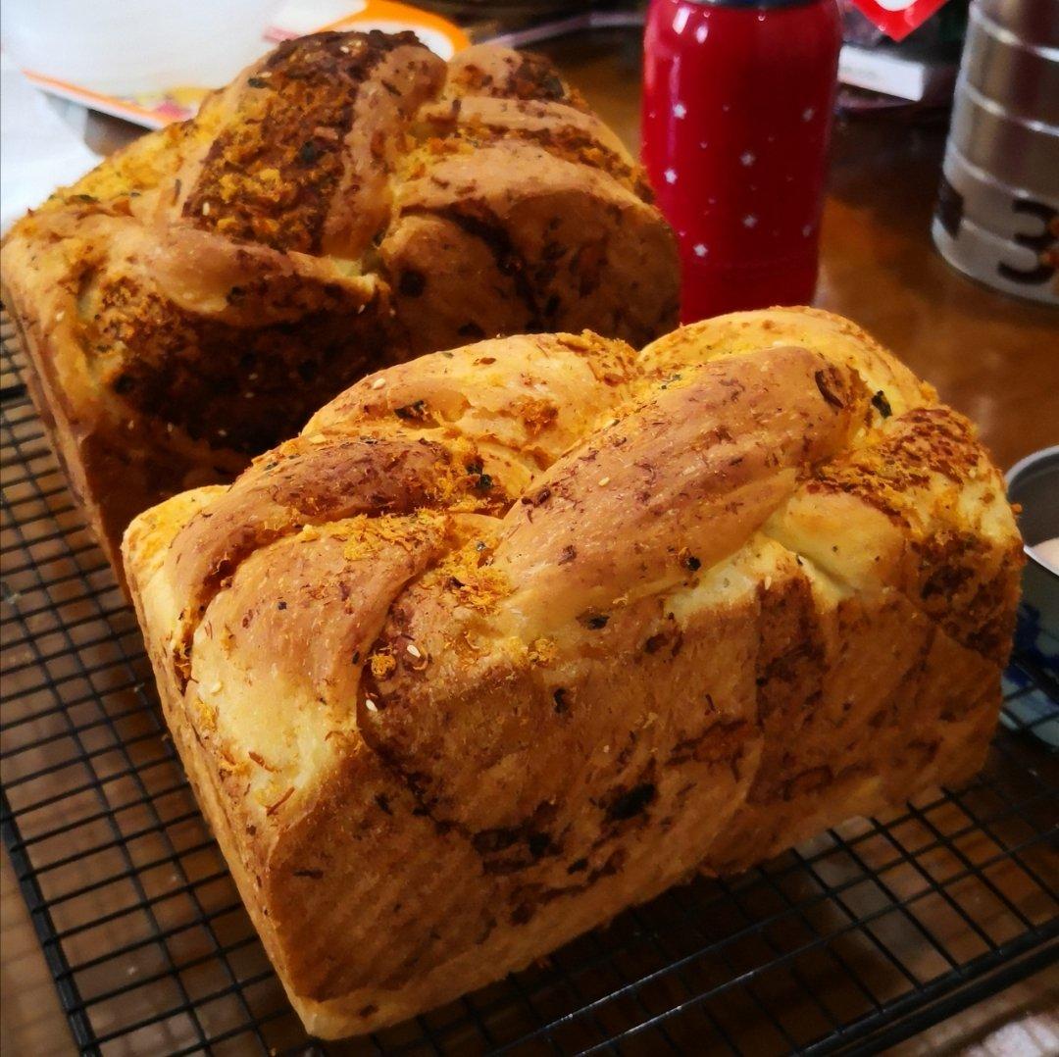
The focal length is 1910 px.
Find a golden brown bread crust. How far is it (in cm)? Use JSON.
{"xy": [570, 639], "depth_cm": 39.6}
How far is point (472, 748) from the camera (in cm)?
39.1
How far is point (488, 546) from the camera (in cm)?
40.4
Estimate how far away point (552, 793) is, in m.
0.40
